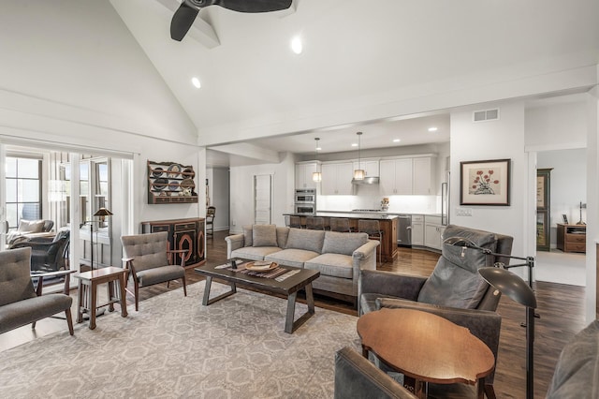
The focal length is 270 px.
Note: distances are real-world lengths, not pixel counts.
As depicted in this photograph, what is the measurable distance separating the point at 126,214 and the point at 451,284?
16.4 feet

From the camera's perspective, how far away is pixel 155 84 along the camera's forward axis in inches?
190

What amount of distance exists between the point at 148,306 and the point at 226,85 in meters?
3.54

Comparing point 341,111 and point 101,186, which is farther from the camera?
point 101,186

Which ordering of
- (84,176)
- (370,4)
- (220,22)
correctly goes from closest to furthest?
(370,4) → (220,22) → (84,176)

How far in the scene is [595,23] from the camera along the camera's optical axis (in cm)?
250

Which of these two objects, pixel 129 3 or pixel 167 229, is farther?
pixel 167 229

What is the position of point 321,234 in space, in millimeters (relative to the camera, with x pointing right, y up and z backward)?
(359, -573, -4359)

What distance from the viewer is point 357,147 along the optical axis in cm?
796

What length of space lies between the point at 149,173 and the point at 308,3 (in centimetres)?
378

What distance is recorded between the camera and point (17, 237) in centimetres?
427

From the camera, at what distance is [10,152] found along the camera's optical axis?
5.33 metres

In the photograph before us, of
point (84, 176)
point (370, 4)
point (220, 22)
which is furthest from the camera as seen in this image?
point (84, 176)

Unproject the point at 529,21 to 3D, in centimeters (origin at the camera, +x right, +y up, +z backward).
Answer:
(225, 175, -262)

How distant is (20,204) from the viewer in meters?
5.05

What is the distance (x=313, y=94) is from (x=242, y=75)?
1.17m

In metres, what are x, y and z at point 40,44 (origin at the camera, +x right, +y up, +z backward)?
(-3.35, 2.00, -3.46)

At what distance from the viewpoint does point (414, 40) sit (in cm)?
305

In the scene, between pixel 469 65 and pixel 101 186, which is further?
pixel 101 186

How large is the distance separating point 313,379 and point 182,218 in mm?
4320

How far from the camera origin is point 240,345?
2479 millimetres

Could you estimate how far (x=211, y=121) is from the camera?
541cm

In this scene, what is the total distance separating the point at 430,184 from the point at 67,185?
783cm
